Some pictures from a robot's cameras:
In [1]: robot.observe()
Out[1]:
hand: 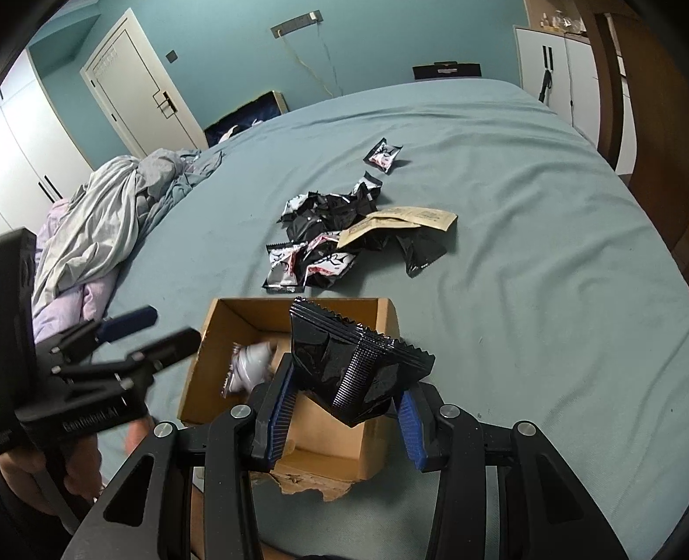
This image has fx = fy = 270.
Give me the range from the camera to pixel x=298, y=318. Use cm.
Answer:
Looking through the camera, pixel x=298, y=318 is about 11 cm away.
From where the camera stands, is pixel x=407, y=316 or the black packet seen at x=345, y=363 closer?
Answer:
Comparing pixel x=407, y=316 and the black packet seen at x=345, y=363, the smaller distance from the camera belongs to the black packet seen at x=345, y=363.
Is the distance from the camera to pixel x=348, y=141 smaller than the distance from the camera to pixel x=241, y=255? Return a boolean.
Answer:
false
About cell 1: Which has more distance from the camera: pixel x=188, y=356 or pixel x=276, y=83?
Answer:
Depth comparison of pixel x=276, y=83 and pixel x=188, y=356: the farther is pixel x=276, y=83.
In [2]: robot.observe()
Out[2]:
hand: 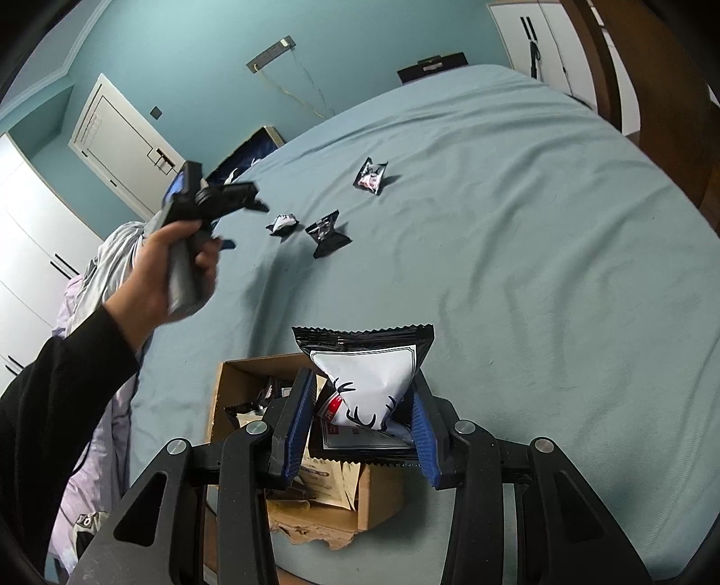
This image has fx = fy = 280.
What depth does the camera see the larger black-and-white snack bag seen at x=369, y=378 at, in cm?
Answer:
The depth at the larger black-and-white snack bag seen at x=369, y=378 is 10 cm.
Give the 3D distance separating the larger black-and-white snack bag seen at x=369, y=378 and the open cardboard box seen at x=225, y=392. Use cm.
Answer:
distance from the larger black-and-white snack bag seen at x=369, y=378 to the open cardboard box seen at x=225, y=392 is roughly 22 cm
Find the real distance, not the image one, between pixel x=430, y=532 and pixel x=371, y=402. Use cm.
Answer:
Taking depth into account, pixel x=430, y=532 and pixel x=371, y=402 are 16 cm apart.
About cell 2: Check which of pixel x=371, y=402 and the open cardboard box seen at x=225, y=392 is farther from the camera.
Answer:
Out of pixel x=371, y=402 and the open cardboard box seen at x=225, y=392, the one further from the camera is the open cardboard box seen at x=225, y=392.
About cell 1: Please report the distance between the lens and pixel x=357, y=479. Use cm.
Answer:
The depth of pixel x=357, y=479 is 13 cm.
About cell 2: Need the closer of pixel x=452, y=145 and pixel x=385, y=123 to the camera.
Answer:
Between pixel x=452, y=145 and pixel x=385, y=123, the one more in the foreground is pixel x=452, y=145.
